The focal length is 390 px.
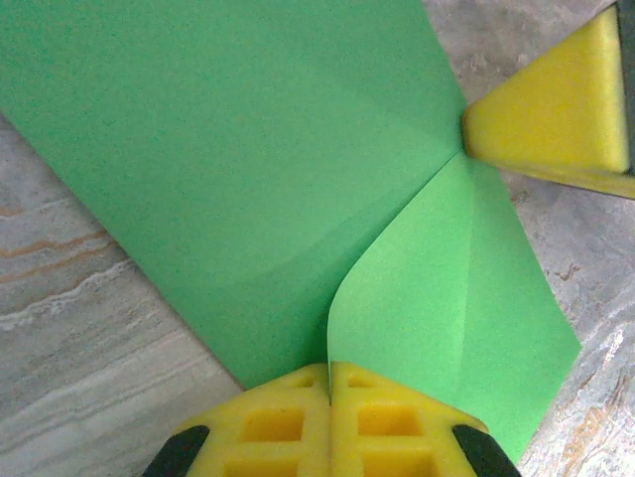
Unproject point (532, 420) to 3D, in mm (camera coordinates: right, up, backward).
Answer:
(75, -65, -137)

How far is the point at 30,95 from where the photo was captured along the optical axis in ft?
0.21

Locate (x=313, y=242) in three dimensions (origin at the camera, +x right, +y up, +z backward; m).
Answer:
(-0.002, -0.001, -0.092)

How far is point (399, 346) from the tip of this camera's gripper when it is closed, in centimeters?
2.4

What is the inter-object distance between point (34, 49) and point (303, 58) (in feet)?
0.17

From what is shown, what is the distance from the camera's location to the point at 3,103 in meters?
0.06

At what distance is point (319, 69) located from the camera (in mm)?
91

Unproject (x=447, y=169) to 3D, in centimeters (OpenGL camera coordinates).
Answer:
(3.6, 2.0, -11.2)

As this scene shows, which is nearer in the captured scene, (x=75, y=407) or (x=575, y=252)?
(x=75, y=407)

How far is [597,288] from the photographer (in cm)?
15.7

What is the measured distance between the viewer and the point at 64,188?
0.07 meters

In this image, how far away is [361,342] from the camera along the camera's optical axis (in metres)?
0.10

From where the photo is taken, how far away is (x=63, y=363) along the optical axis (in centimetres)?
6.8

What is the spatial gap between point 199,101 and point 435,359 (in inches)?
3.60

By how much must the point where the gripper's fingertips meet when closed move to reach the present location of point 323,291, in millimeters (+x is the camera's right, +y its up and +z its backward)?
(-1, 22, -1)

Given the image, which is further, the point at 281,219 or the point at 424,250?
the point at 424,250

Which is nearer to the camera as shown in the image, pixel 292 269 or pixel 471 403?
pixel 292 269

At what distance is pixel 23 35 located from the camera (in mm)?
64

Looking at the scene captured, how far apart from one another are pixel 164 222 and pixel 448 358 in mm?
88

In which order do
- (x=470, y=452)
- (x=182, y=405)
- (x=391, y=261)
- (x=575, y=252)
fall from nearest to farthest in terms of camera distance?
(x=470, y=452)
(x=182, y=405)
(x=391, y=261)
(x=575, y=252)

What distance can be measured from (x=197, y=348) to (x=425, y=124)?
82mm

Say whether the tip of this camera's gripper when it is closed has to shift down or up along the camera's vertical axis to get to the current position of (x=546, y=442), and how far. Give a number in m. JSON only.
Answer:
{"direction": "down", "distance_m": 0.041}

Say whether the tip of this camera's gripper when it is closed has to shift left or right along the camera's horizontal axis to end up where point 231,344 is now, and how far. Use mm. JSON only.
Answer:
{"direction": "left", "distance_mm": 21}

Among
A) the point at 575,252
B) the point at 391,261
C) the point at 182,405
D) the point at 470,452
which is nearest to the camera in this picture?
the point at 470,452

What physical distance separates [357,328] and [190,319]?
1.63 inches

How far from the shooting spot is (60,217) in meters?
0.07

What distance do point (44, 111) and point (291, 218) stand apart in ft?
0.16
